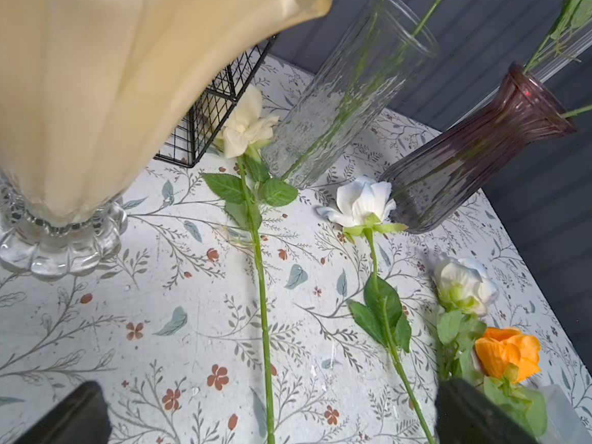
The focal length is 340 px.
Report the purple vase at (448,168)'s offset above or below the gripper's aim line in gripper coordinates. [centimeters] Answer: Move 7.5 cm down.
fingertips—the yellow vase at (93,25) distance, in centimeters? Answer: Estimated at 10.7 cm.
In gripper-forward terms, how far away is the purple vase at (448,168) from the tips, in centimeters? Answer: I'd say 34.6 cm.
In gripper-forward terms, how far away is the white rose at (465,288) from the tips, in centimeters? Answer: Around 26.1 cm forward.
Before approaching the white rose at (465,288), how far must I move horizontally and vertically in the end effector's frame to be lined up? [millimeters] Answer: Shift 236 mm to the right and 184 mm down.
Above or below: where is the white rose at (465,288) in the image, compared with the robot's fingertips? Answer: The white rose at (465,288) appears above the robot's fingertips in the image.
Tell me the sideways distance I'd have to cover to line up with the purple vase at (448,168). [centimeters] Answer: 22.9 cm to the right or so.
